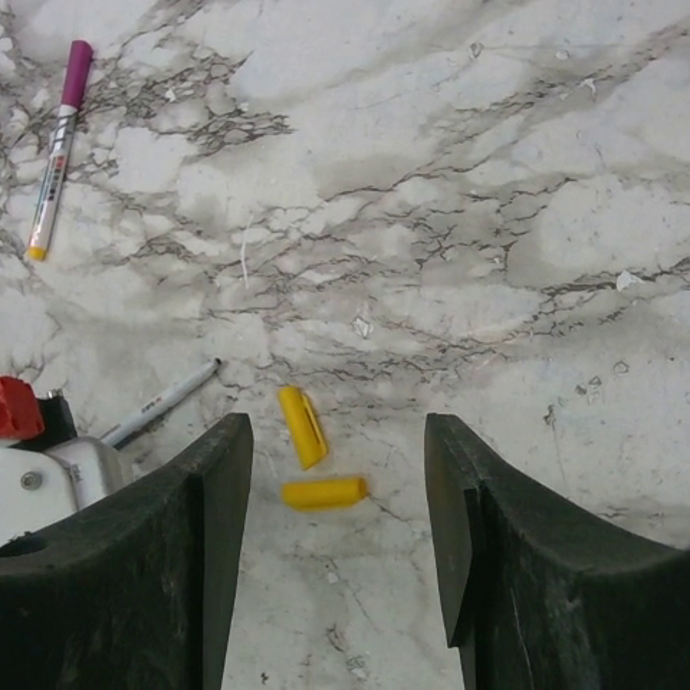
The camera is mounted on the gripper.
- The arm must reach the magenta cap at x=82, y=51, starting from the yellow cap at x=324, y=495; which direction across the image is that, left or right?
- Left
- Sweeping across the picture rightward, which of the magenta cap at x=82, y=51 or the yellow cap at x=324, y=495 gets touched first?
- The magenta cap
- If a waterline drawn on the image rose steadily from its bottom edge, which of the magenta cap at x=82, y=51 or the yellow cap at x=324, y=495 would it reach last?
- The magenta cap
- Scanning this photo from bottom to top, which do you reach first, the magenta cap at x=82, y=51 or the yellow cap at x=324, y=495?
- The yellow cap
